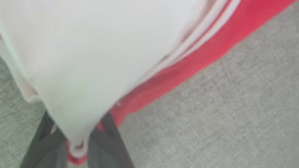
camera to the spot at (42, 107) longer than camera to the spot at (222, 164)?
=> nope
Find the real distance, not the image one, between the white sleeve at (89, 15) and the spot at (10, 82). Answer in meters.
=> 0.04
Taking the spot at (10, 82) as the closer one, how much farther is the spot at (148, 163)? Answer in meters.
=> 0.04
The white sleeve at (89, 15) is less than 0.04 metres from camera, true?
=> nope
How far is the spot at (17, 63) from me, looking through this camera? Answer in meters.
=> 0.09
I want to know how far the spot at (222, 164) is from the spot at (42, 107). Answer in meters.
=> 0.10
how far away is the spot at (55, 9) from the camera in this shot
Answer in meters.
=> 0.09
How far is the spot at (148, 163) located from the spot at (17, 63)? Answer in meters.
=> 0.08
